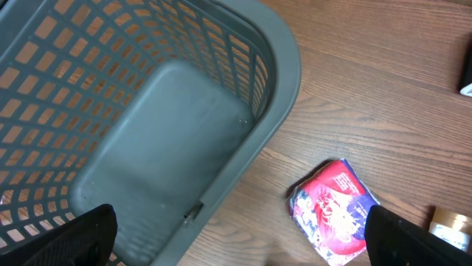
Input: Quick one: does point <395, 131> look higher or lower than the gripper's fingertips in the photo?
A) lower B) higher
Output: B) higher
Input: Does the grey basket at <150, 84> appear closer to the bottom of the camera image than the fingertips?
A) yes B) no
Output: B) no
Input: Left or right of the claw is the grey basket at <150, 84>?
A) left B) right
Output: A) left
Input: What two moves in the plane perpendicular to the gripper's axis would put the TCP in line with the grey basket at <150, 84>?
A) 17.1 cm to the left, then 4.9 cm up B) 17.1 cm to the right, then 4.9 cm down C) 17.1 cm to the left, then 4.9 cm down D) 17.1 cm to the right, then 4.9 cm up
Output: C) 17.1 cm to the left, then 4.9 cm down
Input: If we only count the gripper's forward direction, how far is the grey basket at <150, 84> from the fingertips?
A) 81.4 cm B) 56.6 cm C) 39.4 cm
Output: C) 39.4 cm
